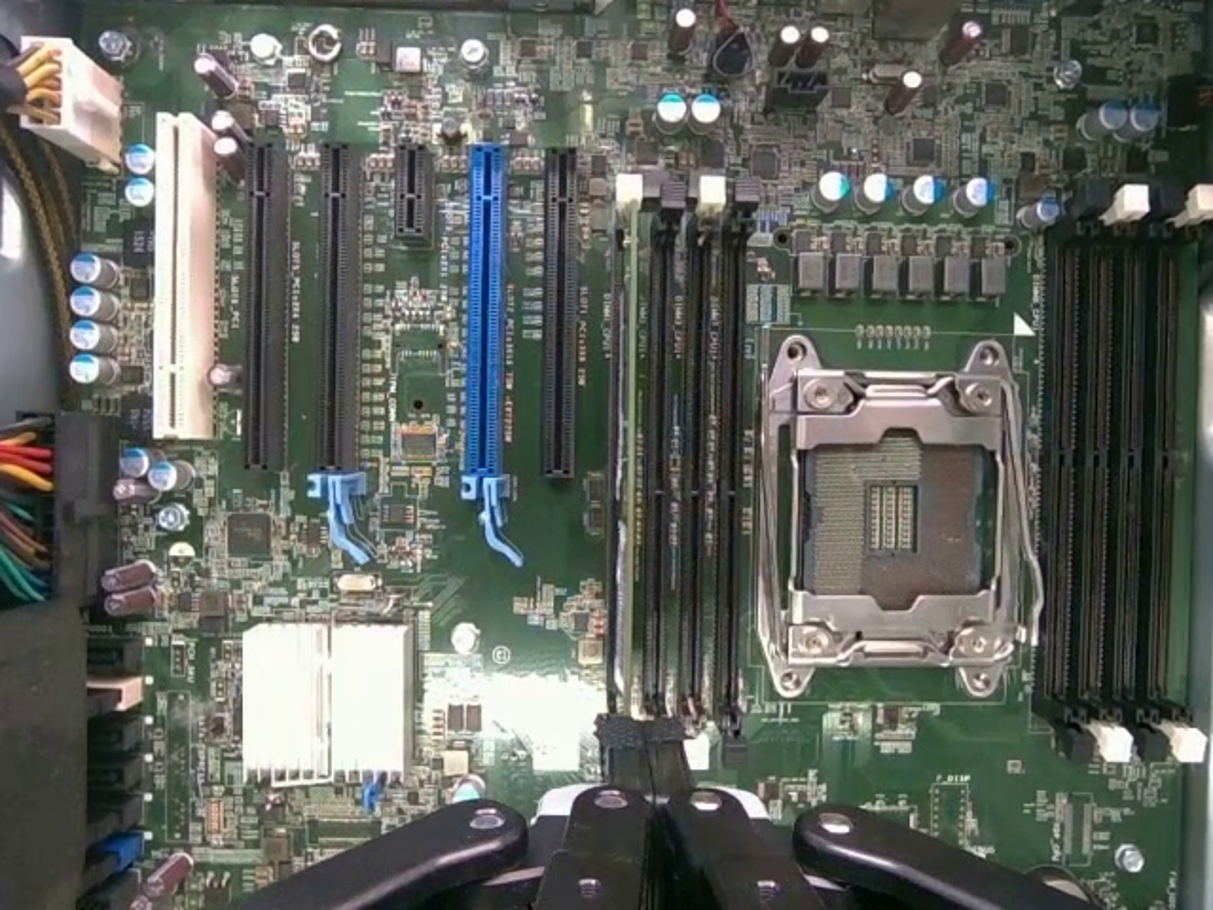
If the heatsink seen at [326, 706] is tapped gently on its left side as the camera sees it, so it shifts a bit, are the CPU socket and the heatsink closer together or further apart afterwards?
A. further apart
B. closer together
B
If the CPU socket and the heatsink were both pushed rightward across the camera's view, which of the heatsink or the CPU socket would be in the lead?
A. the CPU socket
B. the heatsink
A
